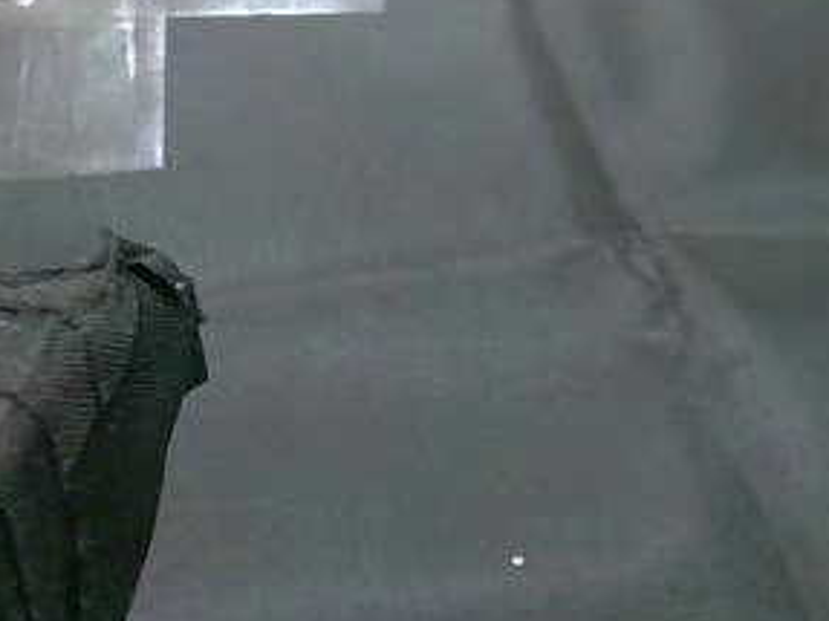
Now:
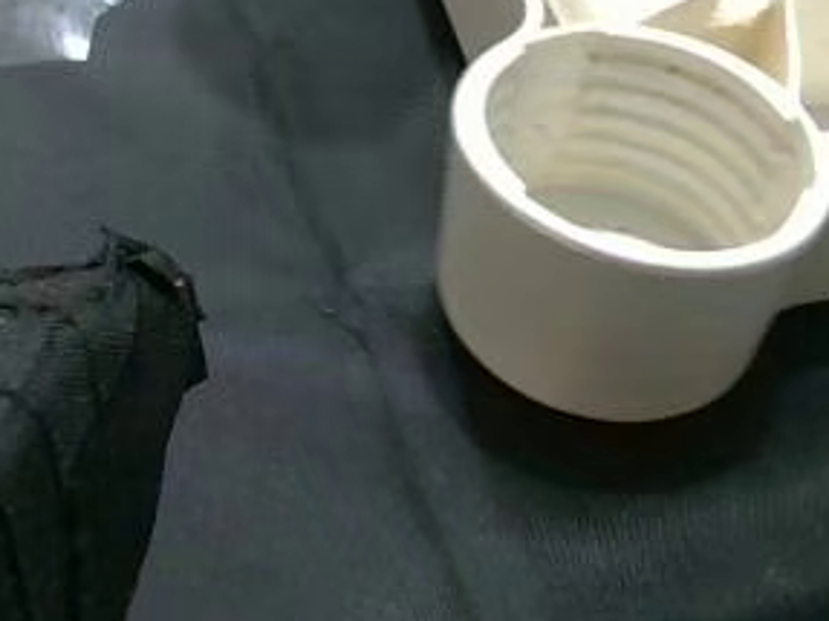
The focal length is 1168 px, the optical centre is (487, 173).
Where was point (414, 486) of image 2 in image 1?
[714, 423]
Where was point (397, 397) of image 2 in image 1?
[693, 340]
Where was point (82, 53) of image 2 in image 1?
[377, 5]
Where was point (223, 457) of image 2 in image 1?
[545, 384]
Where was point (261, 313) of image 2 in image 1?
[565, 256]
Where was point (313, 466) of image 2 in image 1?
[624, 398]
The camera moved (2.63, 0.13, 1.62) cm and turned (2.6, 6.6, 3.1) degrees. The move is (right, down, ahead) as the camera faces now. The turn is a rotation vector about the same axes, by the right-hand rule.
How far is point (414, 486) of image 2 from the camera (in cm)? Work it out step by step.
Same point in image 1: (714, 423)
Lens distortion: small
Without the rotation = (714, 423) rotated by (-2.6, -6.6, -3.1) degrees = (593, 465)
Parallax in x = 593 - 414 = 179 px
Pixels from centre = 593 - 487 = 106 px
Depth = (focal length × move right - pixels from centre × move ahead) / parallax = (1168 × 2.63 - 106 × 1.62) / 179 = (3071.84 - 171.72) / 179 = 2900.12 / 179 = 16.2 cm
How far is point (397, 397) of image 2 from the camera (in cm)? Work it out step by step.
Same point in image 1: (693, 340)
Lens distortion: small
Without the rotation = (693, 340) rotated by (-2.6, -6.6, -3.1) degrees = (568, 384)
Parallax in x = 568 - 397 = 171 px
Pixels from centre = 568 - 487 = 81 px
Depth = (focal length × move right - pixels from centre × move ahead) / parallax = (1168 × 2.63 - 81 × 1.62) / 171 = (3071.84 - 131.22) / 171 = 2940.62 / 171 = 17.2 cm
